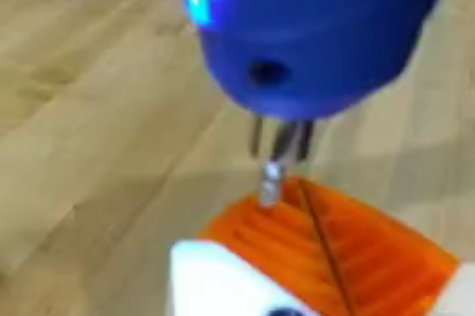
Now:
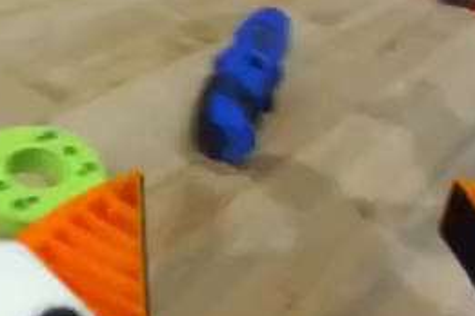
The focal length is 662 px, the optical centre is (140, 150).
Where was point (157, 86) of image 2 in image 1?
[24, 141]
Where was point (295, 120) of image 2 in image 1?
[167, 138]
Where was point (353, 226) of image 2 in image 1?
hidden
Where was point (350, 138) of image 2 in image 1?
[227, 134]
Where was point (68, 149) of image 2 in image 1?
out of view
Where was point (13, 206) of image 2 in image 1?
out of view
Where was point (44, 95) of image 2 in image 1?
out of view
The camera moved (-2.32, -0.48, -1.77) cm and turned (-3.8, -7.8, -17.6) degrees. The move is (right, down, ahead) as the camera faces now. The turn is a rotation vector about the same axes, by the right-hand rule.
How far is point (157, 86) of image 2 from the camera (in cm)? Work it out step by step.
Same point in image 1: (24, 141)
Lens distortion: small
With the camera's turn undone = (24, 141) rotated by (3.8, 7.8, 17.6) degrees = (128, 77)
Shift in x = 128 − 157 = -29 px
Pixels from centre = 128 − 140 = -12 px
Depth = (focal length × move right − pixels from centre × move ahead) ÷ shift = (662 × (-2.32) − (-12) × (-1.77)) ÷ (-29) = (-1535.84 − 21.24) ÷ (-29) = -1557.08 ÷ (-29) = 53.7 cm
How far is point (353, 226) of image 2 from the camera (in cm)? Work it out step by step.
Same point in image 1: hidden, so can't triangulate
Estimated depth ≈ 45.4 cm
